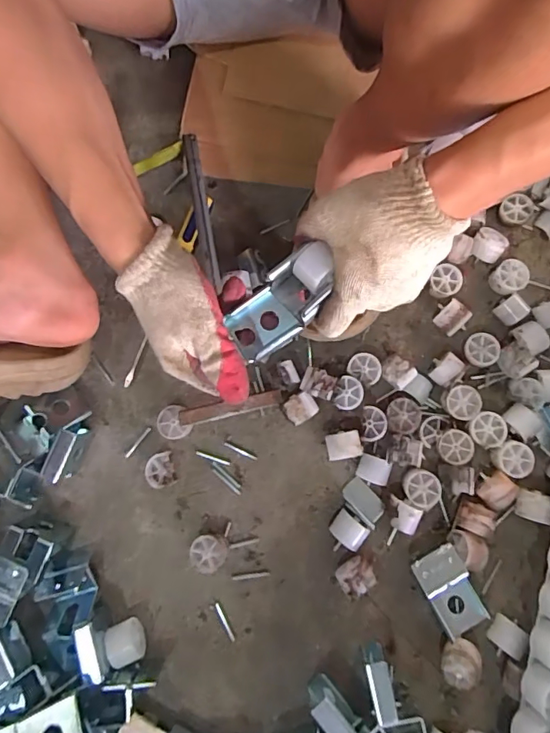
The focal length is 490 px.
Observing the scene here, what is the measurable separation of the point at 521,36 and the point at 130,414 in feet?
1.556

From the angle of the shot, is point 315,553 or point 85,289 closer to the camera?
point 85,289

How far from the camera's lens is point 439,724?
0.507 m

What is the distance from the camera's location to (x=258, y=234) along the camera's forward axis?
1.816 ft

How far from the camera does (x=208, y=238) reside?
0.504 metres

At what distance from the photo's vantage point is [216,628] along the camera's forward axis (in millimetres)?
528

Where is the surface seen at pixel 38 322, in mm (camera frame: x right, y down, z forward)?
(-216, -44, 451)

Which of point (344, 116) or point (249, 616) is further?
point (249, 616)

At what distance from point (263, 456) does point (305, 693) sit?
0.728ft

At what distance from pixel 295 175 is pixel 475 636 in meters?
0.522

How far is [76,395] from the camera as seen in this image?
21.67 inches

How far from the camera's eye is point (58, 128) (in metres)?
0.316

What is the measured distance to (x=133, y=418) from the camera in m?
0.541

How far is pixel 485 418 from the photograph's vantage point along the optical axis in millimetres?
512

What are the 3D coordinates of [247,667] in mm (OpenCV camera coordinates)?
(-26, 288, 525)

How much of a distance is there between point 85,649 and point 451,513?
0.373 metres

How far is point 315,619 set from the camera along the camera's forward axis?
0.523m

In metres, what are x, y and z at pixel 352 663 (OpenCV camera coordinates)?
(0.077, 0.284, 0.523)

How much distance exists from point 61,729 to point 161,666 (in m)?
0.093

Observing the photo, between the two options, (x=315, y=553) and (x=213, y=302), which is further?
(x=315, y=553)

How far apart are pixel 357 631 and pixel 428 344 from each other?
297 mm

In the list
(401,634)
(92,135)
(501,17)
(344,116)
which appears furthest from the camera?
(401,634)

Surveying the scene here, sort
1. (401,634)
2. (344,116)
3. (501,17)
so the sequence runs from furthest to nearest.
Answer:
(401,634), (344,116), (501,17)
